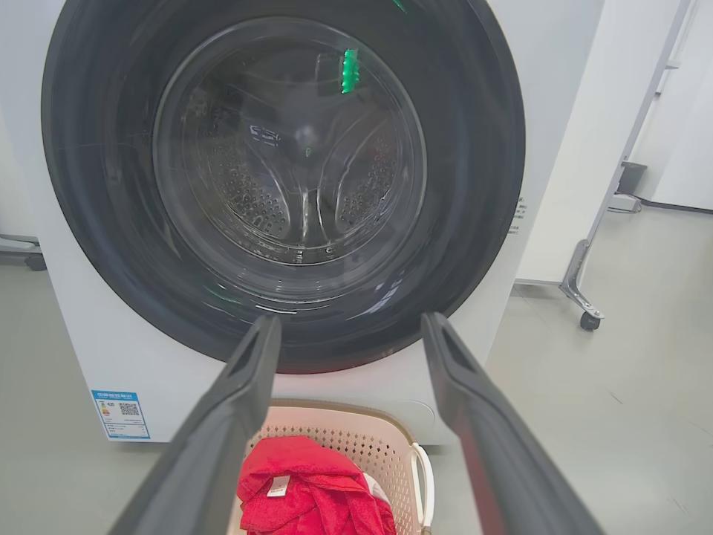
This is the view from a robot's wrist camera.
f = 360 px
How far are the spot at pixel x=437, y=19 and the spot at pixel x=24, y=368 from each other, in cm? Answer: 84.5 centimetres
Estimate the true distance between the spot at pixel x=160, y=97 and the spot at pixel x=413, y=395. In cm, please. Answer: 51.6 centimetres
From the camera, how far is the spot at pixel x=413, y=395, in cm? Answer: 56.1 centimetres
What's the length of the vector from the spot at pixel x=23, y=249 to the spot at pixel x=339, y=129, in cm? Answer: 99.4 centimetres
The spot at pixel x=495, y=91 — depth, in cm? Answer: 35.1 centimetres
